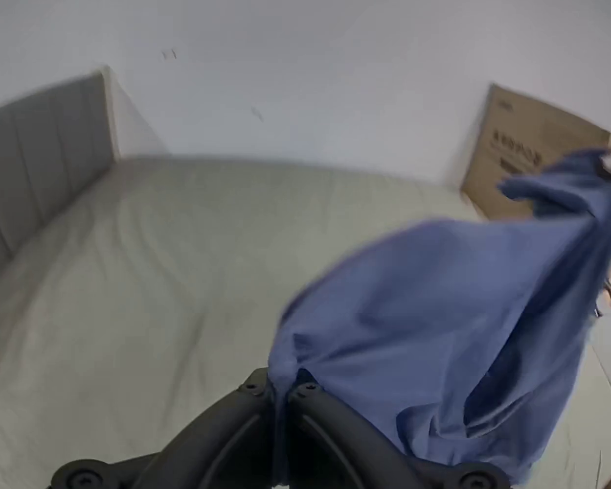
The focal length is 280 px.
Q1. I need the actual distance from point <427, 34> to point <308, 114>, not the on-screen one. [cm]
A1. 55.1

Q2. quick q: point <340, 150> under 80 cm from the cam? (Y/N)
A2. N

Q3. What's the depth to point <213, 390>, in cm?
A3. 33.1

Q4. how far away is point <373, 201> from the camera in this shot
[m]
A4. 0.884

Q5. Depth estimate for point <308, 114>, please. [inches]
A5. 36.5

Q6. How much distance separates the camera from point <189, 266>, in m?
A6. 0.516

